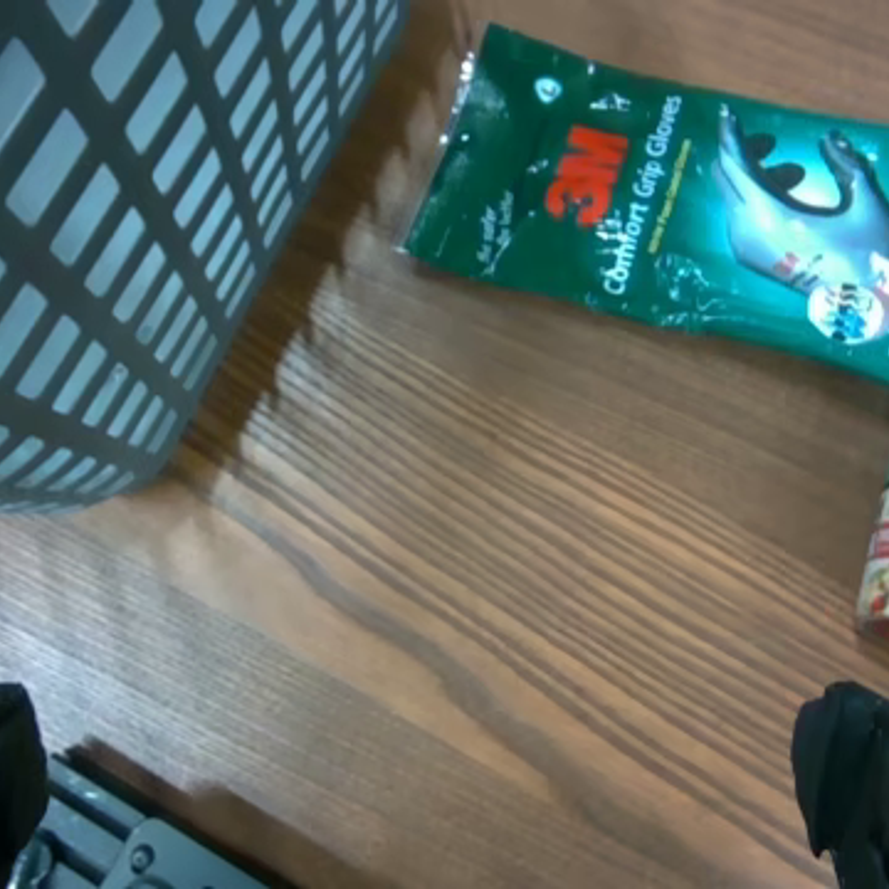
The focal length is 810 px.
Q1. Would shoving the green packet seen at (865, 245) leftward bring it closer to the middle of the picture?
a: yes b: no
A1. a: yes

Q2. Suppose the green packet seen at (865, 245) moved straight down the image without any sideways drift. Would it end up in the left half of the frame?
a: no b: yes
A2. a: no

